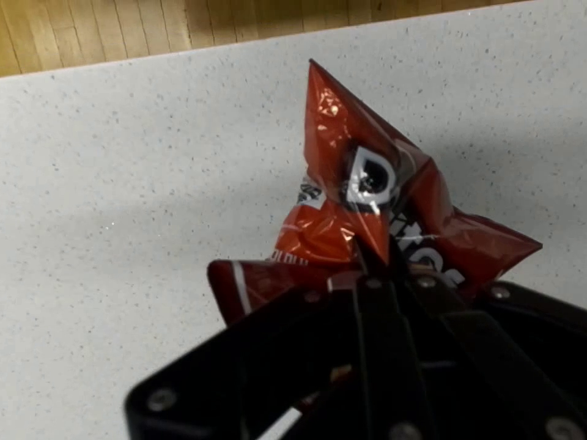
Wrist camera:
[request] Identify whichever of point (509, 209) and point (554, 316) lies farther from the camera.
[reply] point (509, 209)
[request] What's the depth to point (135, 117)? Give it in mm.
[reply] 370 mm
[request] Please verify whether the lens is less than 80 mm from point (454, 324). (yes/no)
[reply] no
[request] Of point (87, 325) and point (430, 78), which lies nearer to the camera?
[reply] point (430, 78)
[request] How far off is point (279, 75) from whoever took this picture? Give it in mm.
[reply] 359 mm
